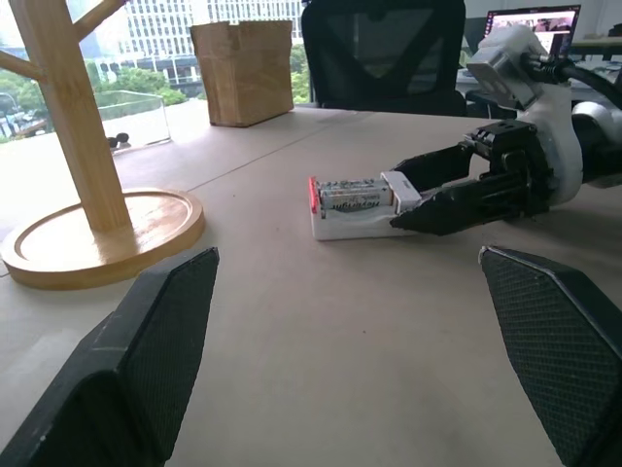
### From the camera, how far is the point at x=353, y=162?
0.453 m or so.

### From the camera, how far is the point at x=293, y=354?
0.183 m or so.

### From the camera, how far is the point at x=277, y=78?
0.664 m or so.

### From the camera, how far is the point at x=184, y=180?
0.419 m or so.

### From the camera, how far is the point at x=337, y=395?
0.161 m or so.

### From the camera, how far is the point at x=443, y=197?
0.241 m or so.

